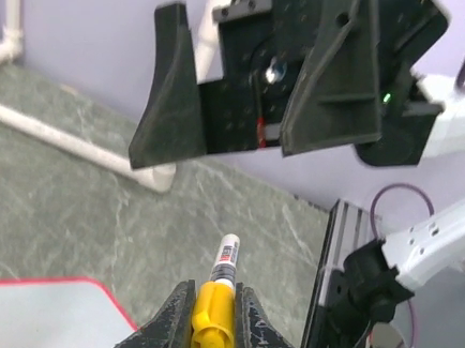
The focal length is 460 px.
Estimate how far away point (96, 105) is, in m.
0.84
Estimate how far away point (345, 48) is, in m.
0.24
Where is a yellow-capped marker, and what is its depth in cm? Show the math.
Pixel: (212, 312)
Edges: (197, 301), (233, 302)
Size in the image = √((233 − 197)² + (302 − 301)²) = 36 px
Physical size ≈ 1.0 cm
Distance from the camera = focal length × physical size / size in the image = 460 × 1.0 / 36 = 12.8 cm
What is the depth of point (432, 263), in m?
0.54
